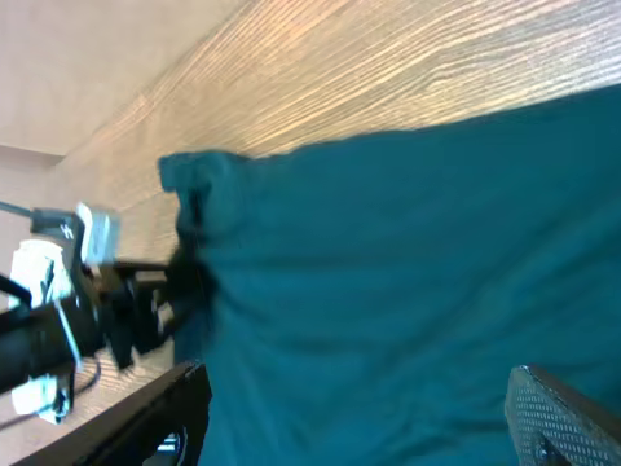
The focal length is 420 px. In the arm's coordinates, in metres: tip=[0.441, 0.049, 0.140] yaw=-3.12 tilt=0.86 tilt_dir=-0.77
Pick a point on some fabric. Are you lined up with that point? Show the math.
Fabric: at (544, 234)
Spot straight below the gripper: (547, 334)
Error right in the picture ≈ 0.001 m
Error up in the picture ≈ 0.050 m
Picture right, in the arm's axes = (cos(yaw), sin(yaw)) = (cos(-3.12), sin(-3.12)) = (-1.000, -0.022)
Picture up, in the arm's axes = (-sin(yaw), cos(yaw)) = (0.022, -1.000)
Move = error right · picture right + error up · picture up = 0.001 · (-1.000, -0.022) + 0.050 · (0.022, -1.000) = (0.000, -0.050) m
New position = tip + move = (0.441, 0.049) + (0.000, -0.050) = (0.441, -0.001) m
Distance to move = √(0.000² + (-0.050)²) = 0.050 m
Lined up (within 0.02 m)? 0.050 ≥ 0.02, so no
